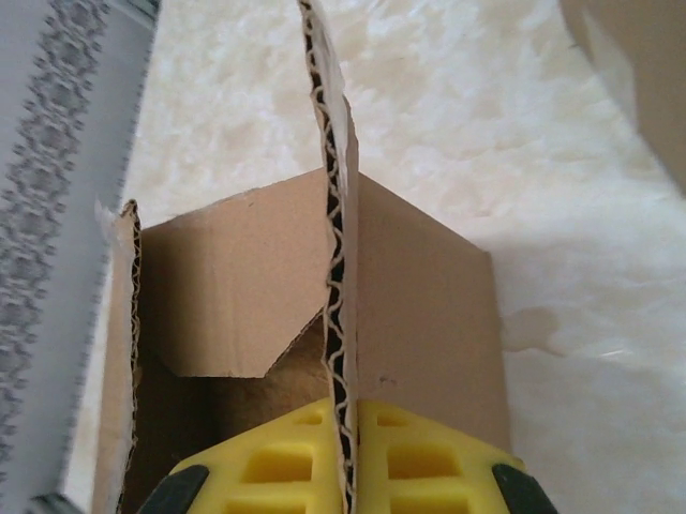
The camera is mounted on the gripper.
**Question:** How far off is pixel (497, 417) from whoever took this picture?
A. 4.0 inches
B. 8.8 inches
C. 5.9 inches
**Answer:** B

**Question:** How far off is pixel (621, 463) from whoever took this picture?
A. 17.2 inches
B. 8.2 inches
**Answer:** B

**Question:** How far off is pixel (546, 80) from whoever took this picture?
A. 4.0 inches
B. 10.3 inches
C. 6.5 inches
**Answer:** B

**Question:** How far off is pixel (524, 347) from whoever took this picture?
A. 2.8 inches
B. 5.2 inches
C. 9.6 inches
**Answer:** C

**Question:** How far off is pixel (604, 78) from whoever took this picture?
A. 5.1 inches
B. 9.3 inches
**Answer:** B

**Question:** How far off is pixel (30, 50) from whoever took this picture?
A. 12.2 inches
B. 21.2 inches
**Answer:** B

